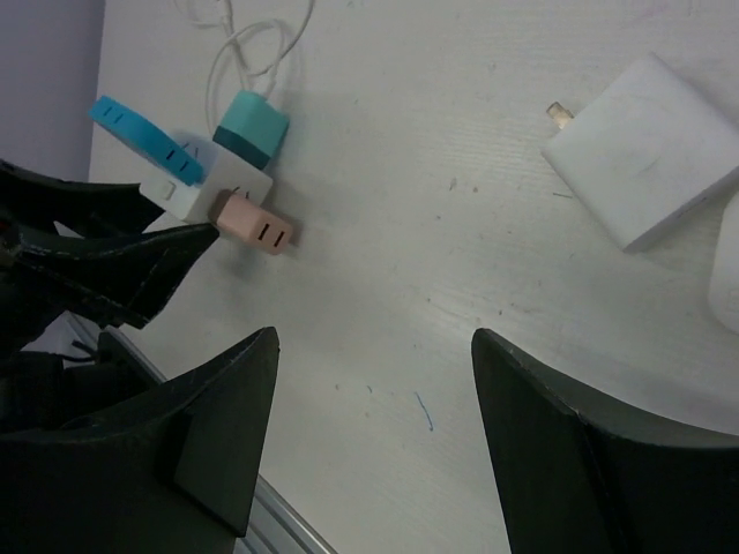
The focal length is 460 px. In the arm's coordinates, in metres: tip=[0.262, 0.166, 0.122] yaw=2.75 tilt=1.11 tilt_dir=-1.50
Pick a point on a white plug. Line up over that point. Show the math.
White plug: at (650, 150)
Going straight down, the gripper lands at: (521, 328)
Gap right in the picture: about 0.067 m
Gap up in the picture: about 0.068 m
Picture right, in the arm's axes = (cos(yaw), sin(yaw)) = (cos(2.75), sin(2.75)) = (-0.924, 0.382)
Picture up, in the arm's axes = (-sin(yaw), cos(yaw)) = (-0.382, -0.924)
Move = gap right * picture right + gap up * picture up = 0.067 * (-0.924, 0.382) + 0.068 * (-0.382, -0.924) = (-0.088, -0.037) m
Target = tip + move = (0.262, 0.166) + (-0.088, -0.037) = (0.174, 0.129) m
Distance to move = sqrt((-0.088)^2 + (-0.037)^2) = 0.095 m
Already lined up (within 0.02 m)? 0.095 >= 0.02, so no
